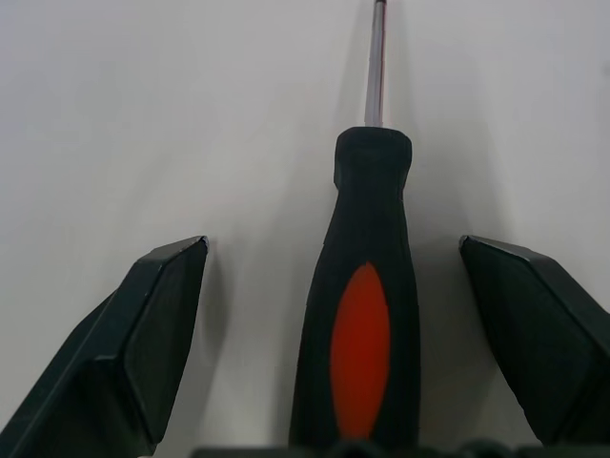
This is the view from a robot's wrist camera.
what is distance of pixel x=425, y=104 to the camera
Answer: 13.2 centimetres
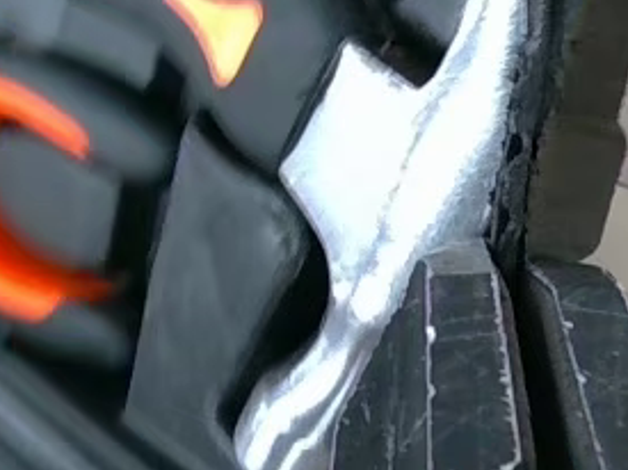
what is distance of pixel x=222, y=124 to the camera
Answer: 14.5 centimetres
